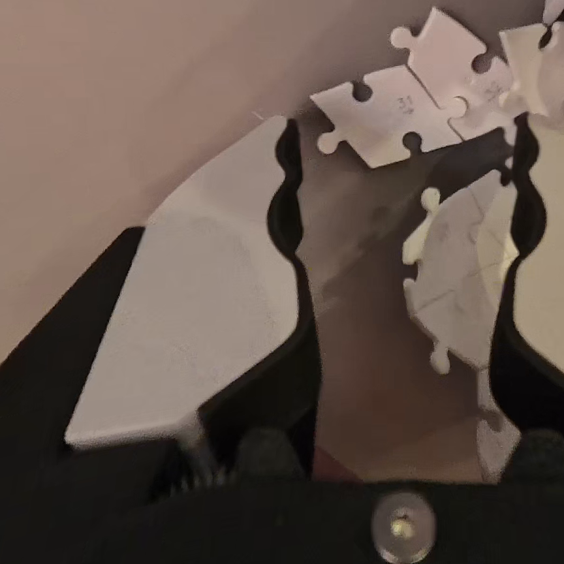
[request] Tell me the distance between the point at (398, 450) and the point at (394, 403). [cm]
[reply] about 2.4 cm
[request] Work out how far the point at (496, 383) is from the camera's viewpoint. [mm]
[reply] about 78 mm
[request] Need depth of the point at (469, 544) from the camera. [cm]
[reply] about 5.2 cm
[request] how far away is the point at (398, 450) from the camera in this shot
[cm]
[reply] about 21.4 cm
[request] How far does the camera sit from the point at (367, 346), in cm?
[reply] about 18.7 cm
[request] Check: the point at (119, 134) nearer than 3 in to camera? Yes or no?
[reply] no
